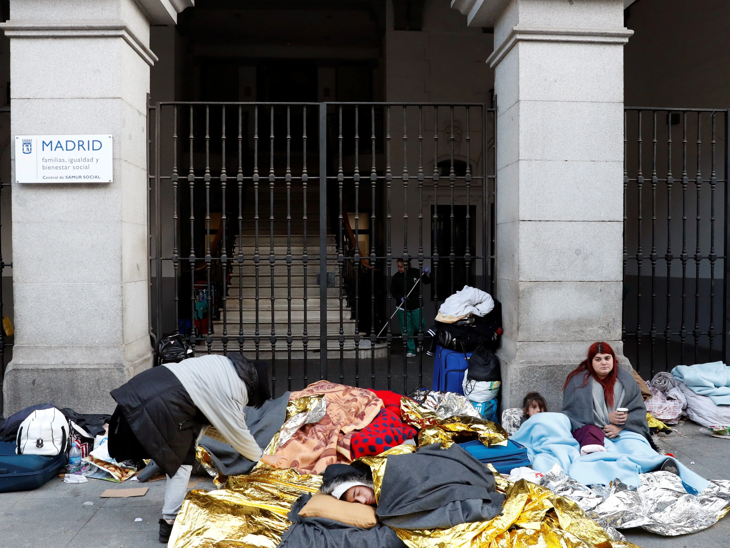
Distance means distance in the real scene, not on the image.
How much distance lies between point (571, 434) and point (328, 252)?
805 cm

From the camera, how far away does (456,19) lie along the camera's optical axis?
1410cm

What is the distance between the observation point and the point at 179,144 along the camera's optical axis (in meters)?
15.5

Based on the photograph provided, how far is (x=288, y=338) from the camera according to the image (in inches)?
253

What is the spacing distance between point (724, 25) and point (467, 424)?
366 inches

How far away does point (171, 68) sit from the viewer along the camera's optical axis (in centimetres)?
1401

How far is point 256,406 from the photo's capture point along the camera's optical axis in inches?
164

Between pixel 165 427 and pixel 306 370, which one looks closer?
pixel 165 427

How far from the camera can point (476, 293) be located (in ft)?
20.9

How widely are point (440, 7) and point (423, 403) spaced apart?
35.6 feet

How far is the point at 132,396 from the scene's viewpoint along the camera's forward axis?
3.67 meters

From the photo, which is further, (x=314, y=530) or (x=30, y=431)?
(x=30, y=431)

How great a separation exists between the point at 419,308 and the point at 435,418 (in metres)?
2.76

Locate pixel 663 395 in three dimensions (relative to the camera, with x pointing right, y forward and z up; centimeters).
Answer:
(297, 624, -121)

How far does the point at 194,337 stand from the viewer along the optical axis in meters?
6.32

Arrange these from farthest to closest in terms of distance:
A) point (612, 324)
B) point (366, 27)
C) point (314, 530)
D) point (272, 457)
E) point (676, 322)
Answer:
1. point (366, 27)
2. point (676, 322)
3. point (612, 324)
4. point (272, 457)
5. point (314, 530)

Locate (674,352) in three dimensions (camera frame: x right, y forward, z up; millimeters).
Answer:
(5484, 11101, -1388)

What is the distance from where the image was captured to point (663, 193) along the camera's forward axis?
13391mm

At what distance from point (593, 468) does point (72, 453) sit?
13.1 feet

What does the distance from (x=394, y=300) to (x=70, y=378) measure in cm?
722

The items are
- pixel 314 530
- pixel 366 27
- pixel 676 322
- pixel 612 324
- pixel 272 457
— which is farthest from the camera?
pixel 366 27

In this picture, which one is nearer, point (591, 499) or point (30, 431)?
point (591, 499)

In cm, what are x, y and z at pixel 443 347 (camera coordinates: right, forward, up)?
(78, 632, -72)
